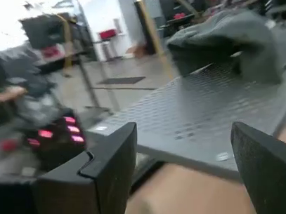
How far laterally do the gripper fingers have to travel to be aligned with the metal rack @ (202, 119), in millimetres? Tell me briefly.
Close to 32 mm right.

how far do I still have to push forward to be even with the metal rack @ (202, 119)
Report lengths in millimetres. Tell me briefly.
Roughly 119 mm.

